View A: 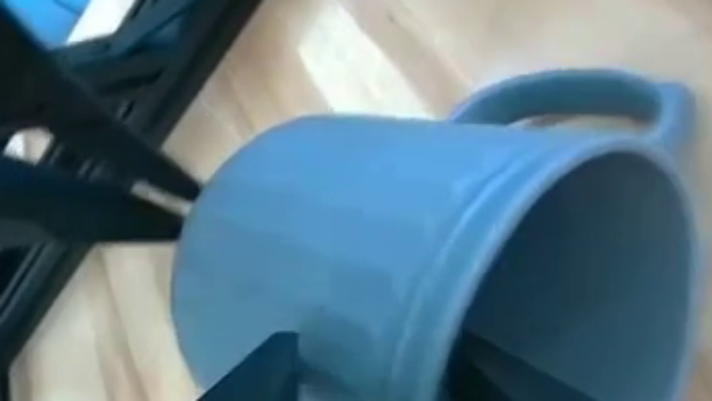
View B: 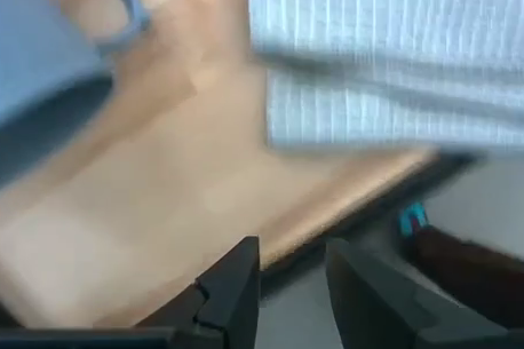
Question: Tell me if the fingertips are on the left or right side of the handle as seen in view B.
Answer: Right

